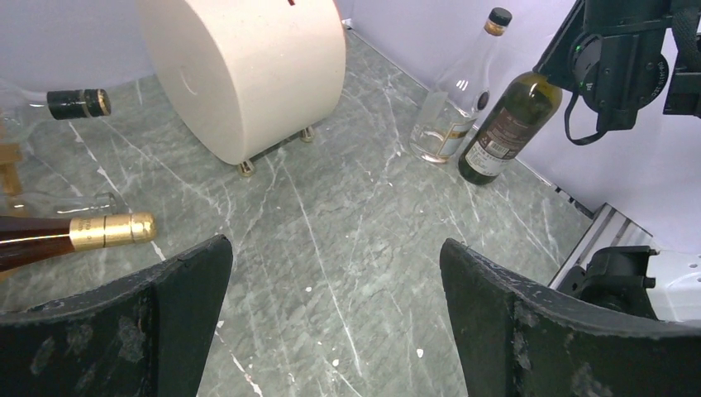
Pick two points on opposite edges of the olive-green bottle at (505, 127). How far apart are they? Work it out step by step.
Physical span: about 7.2 cm
Edge pixels: (488, 114), (526, 144)
Apparent span = sqrt((526 - 488)^2 + (144 - 114)^2) = 48 px
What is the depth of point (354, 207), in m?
0.55
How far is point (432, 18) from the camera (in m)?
0.74
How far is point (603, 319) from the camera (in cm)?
6.9
